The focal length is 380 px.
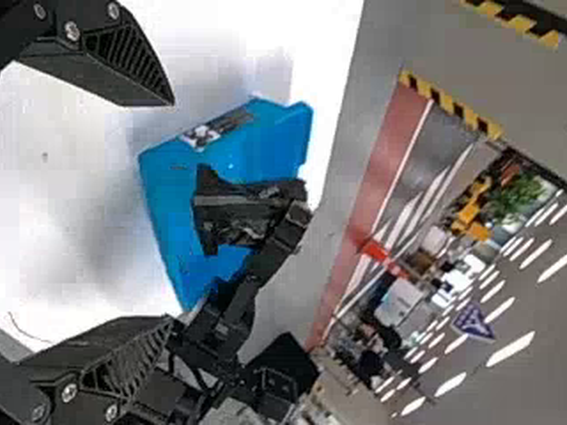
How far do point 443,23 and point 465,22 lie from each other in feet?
0.439

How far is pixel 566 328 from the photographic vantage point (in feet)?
14.367

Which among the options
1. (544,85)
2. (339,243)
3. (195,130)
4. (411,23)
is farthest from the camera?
(339,243)

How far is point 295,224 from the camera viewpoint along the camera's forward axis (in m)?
0.366

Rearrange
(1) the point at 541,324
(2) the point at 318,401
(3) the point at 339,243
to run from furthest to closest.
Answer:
1. (2) the point at 318,401
2. (1) the point at 541,324
3. (3) the point at 339,243

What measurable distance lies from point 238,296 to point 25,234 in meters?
0.224

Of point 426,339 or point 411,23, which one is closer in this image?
point 411,23

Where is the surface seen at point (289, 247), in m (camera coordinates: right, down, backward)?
(0.007, 0.033, -0.371)

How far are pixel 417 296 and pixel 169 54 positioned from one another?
25.859 feet

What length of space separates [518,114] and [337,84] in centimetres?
204.2

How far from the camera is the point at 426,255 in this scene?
891.7cm

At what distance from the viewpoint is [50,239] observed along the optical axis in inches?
16.82

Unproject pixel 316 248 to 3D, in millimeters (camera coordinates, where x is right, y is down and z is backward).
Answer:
(333, 364, -3833)

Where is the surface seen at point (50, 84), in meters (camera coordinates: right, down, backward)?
(-0.192, -0.106, -0.328)

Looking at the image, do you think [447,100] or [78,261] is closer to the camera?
[78,261]

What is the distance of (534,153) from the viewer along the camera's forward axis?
222.0cm

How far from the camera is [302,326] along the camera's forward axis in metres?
5.604

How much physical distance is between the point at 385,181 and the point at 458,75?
1869 mm

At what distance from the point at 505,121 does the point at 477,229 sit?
7.683m

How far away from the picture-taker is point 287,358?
4.606 metres

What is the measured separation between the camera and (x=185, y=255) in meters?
0.625

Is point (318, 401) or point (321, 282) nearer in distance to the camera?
point (321, 282)

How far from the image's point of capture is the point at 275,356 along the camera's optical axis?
4568 mm
